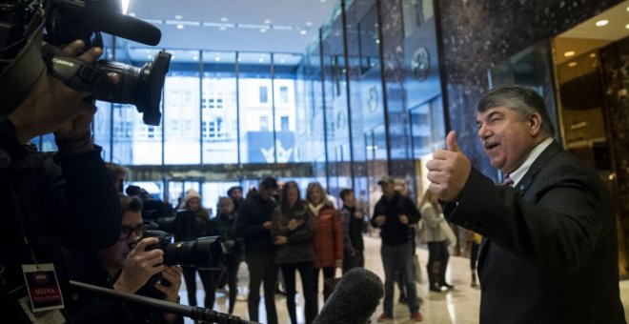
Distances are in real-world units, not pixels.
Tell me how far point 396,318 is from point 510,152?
3693 mm

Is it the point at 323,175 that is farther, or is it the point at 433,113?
the point at 323,175

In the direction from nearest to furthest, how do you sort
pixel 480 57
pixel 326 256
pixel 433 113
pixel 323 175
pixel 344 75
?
pixel 326 256 → pixel 480 57 → pixel 433 113 → pixel 344 75 → pixel 323 175

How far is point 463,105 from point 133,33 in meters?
6.42

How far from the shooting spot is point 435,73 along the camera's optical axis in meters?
7.63

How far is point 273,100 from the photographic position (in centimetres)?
1836

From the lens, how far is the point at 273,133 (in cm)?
1823

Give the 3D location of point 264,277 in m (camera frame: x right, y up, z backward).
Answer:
(-0.48, -1.12, -4.34)

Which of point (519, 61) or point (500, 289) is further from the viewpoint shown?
point (519, 61)

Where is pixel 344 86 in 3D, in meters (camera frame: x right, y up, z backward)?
(0.87, 2.19, -12.93)

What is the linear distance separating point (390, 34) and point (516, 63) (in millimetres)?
4576

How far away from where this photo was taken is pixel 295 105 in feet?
60.8

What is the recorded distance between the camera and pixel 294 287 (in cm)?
423

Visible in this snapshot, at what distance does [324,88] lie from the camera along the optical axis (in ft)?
48.8

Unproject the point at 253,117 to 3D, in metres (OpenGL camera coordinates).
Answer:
(-2.48, 1.79, -18.06)

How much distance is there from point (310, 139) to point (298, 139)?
4.15 ft

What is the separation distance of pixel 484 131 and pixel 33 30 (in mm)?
1196

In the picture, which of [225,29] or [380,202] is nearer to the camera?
[380,202]

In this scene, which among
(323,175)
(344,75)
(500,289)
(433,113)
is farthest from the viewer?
(323,175)

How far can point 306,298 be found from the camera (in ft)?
13.8

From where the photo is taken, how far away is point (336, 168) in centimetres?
1398

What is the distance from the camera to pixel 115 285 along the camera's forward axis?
1301 millimetres

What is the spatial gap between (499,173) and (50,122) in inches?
223
